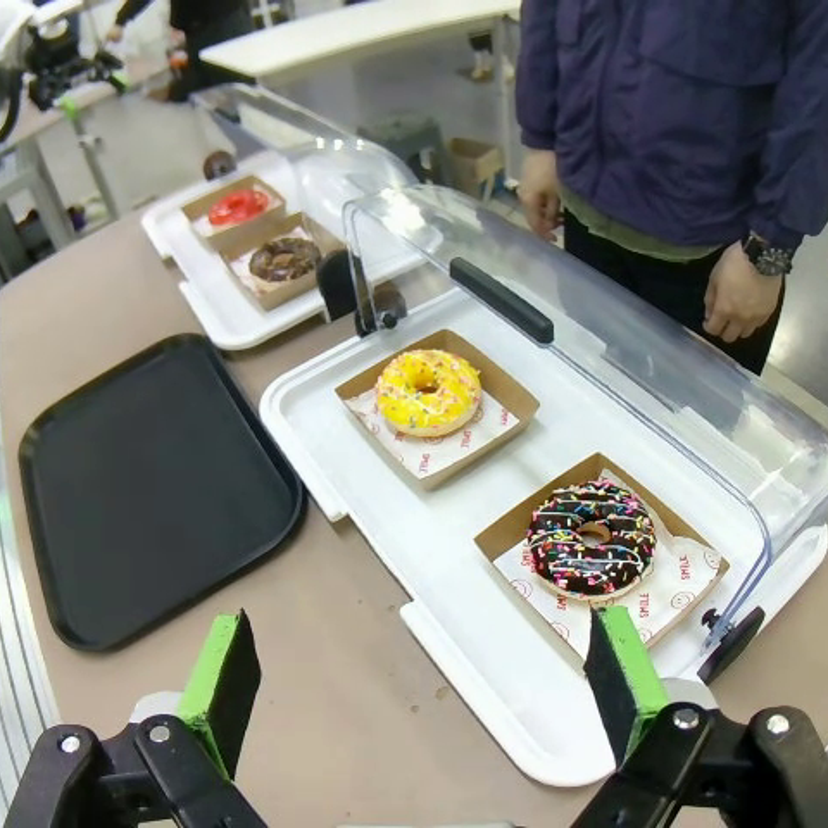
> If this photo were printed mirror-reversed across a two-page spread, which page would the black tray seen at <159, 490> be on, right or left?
right
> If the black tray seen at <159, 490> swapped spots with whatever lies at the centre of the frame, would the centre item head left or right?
left
